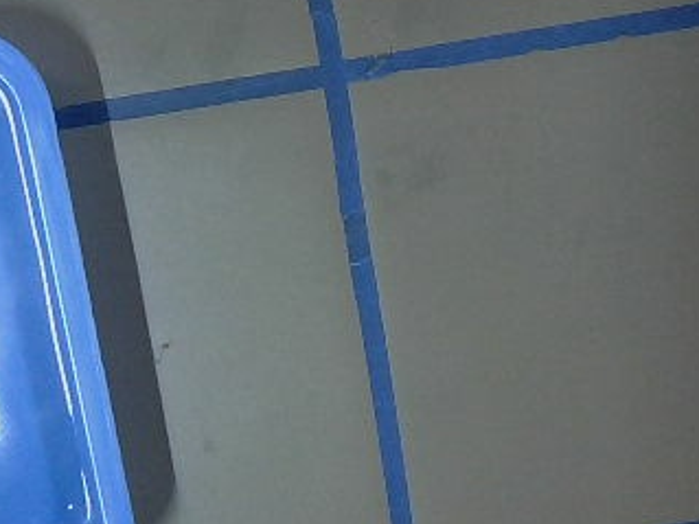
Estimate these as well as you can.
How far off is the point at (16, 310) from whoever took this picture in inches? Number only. 18.0
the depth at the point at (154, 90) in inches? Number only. 17.0
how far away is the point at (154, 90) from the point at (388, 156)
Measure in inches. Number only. 4.1
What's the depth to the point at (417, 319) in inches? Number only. 18.2
